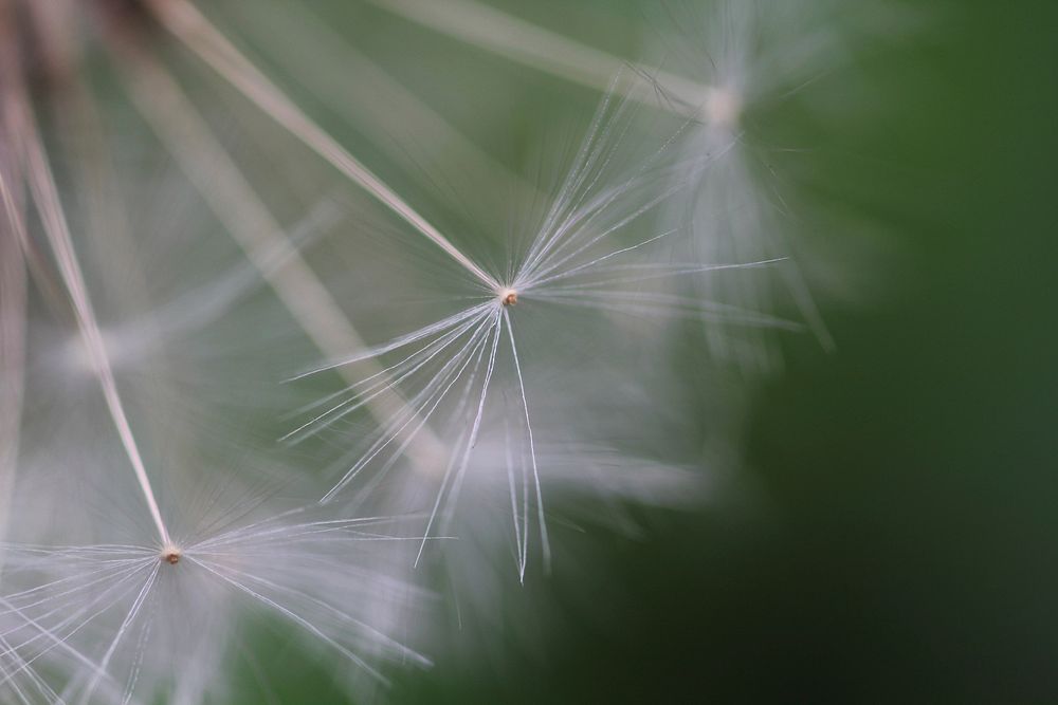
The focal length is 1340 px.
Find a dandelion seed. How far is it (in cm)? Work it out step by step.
Pixel: (490, 326)
Edges: (333, 499), (672, 140)
Span in the image = √((672 - 333)² + (499 - 140)²) = 494 px
True span ≈ 1.1 cm
Distance from the camera = focal length · true span / span in the image = 1340 · 1.1 / 494 = 3.0 cm
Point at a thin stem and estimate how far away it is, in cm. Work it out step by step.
Pixel: (79, 297)
Edges: (13, 94), (162, 541)
Span in the image = √((162 - 13)² + (541 - 94)²) = 471 px
True span ≈ 1.0 cm
Distance from the camera = focal length · true span / span in the image = 1340 · 1.0 / 471 = 2.8 cm
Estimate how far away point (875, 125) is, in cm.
3.6
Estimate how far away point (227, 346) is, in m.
0.030
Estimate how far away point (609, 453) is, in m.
0.032
